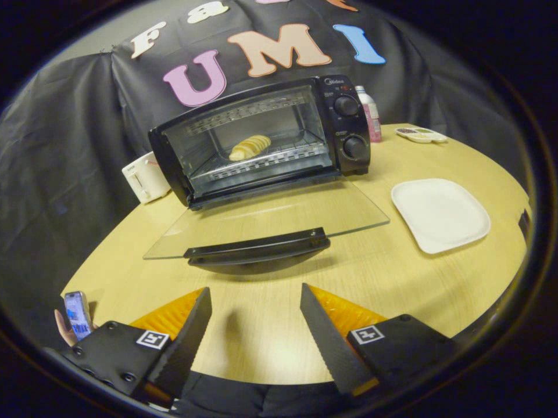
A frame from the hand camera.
<question>If I drew a straight line from pixel (391, 217) to pixel (333, 317), how long would it be?
[A] 27 cm
[B] 19 cm</question>
<answer>[B]</answer>
<question>Find the distance between pixel (201, 179) and the camera.
[A] 34 cm
[B] 63 cm
[C] 10 cm
[D] 18 cm</question>
<answer>[A]</answer>
<question>Which is further off, pixel (333, 317) or pixel (391, 217)?
[A] pixel (391, 217)
[B] pixel (333, 317)</question>
<answer>[A]</answer>
<question>I wonder if pixel (362, 245) is further away from the camera than pixel (109, 176).
[A] Yes
[B] No</question>
<answer>[B]</answer>
<question>Is pixel (371, 124) or is pixel (272, 234) the farther one from the camera?
[A] pixel (371, 124)
[B] pixel (272, 234)</question>
<answer>[A]</answer>
